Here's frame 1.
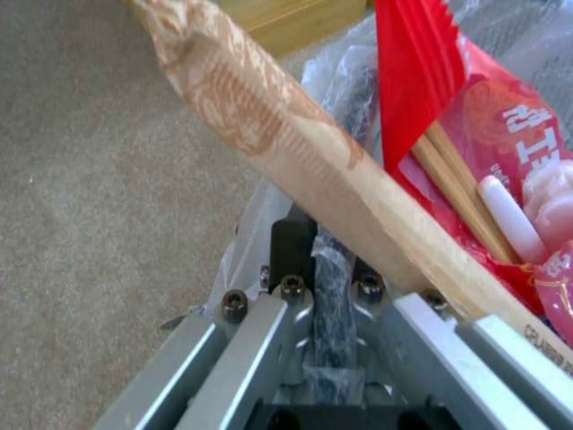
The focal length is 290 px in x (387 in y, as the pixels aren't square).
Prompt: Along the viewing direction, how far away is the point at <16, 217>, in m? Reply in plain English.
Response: The distance from the camera to the point at <16, 217> is 0.444 meters.

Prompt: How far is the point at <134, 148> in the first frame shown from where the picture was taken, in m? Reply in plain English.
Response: Along the camera's viewing axis, the point at <134, 148> in the first frame shown is 0.546 meters out.

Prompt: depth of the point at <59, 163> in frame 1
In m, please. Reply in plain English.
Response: As far as I can tell, the point at <59, 163> in frame 1 is 0.498 meters from the camera.

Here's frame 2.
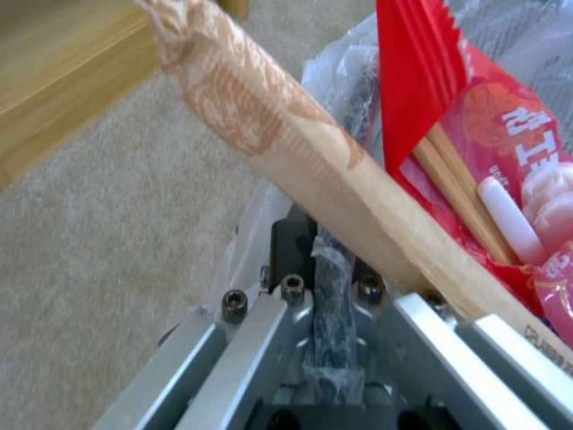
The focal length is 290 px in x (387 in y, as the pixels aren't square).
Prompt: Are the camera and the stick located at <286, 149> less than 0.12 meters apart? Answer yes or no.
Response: Yes

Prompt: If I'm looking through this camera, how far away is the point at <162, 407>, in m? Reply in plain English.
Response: Relative to the camera, the point at <162, 407> sits at a depth of 0.068 meters.

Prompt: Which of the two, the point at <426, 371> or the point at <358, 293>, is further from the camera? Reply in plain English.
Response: Comparing the point at <426, 371> with the point at <358, 293>, the object at greater depth is the point at <358, 293>.

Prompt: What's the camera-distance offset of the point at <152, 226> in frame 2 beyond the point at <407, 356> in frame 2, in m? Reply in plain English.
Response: From the camera, the point at <152, 226> in frame 2 is more distant than the point at <407, 356> in frame 2 by 0.427 meters.

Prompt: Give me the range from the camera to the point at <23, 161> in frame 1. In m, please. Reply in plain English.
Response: The range from the camera to the point at <23, 161> in frame 1 is 0.488 meters.

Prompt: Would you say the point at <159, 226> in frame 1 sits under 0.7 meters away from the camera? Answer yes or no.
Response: Yes

